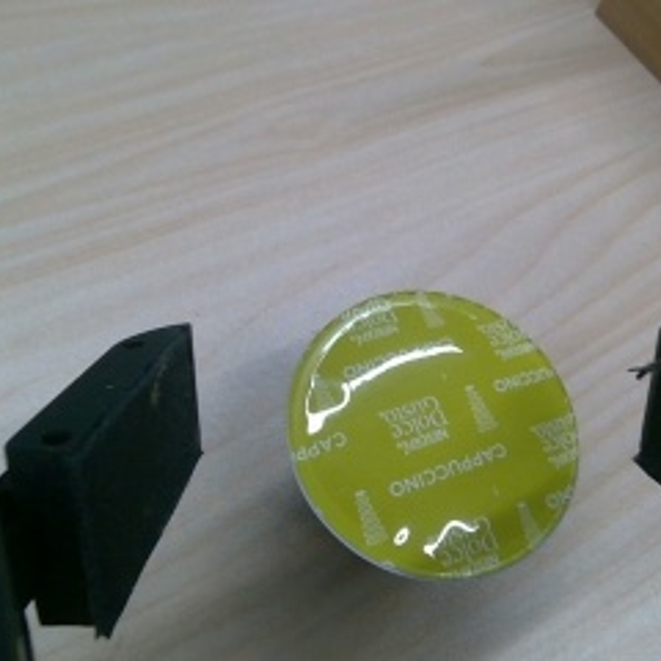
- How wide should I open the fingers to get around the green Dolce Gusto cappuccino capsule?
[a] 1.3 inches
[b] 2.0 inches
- b
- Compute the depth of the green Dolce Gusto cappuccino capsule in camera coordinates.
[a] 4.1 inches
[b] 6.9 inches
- a
